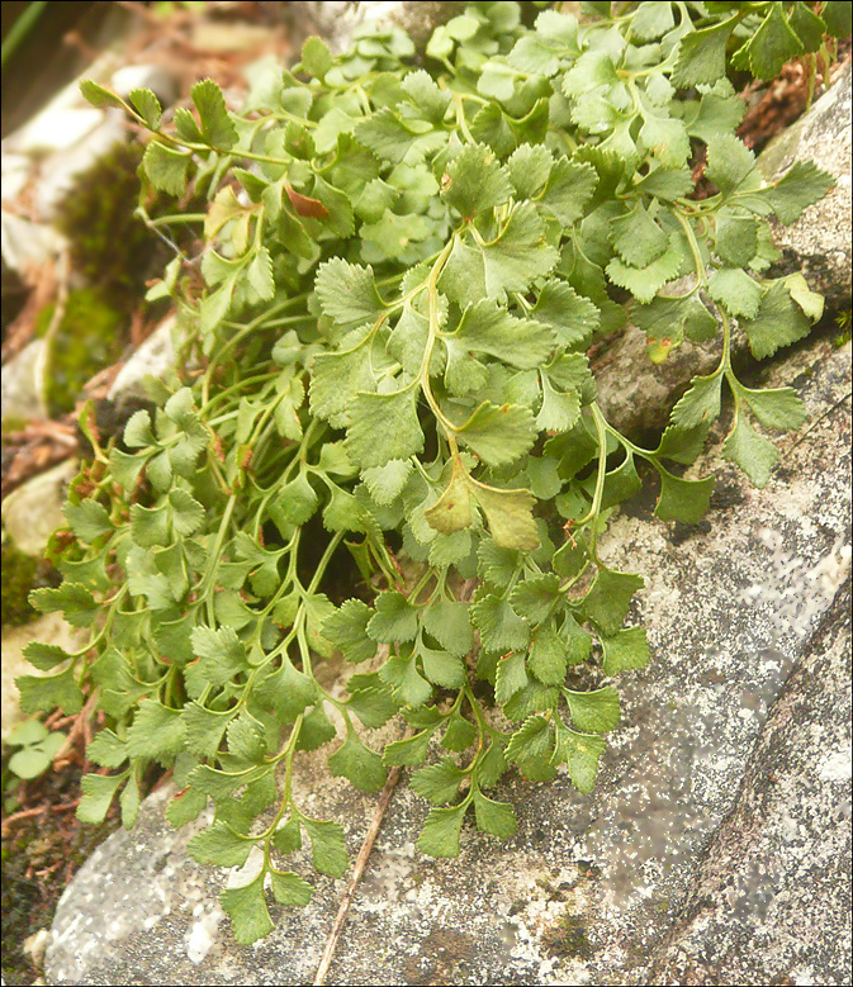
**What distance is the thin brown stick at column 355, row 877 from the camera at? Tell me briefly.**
It's roughly 11.3 centimetres from the lens.

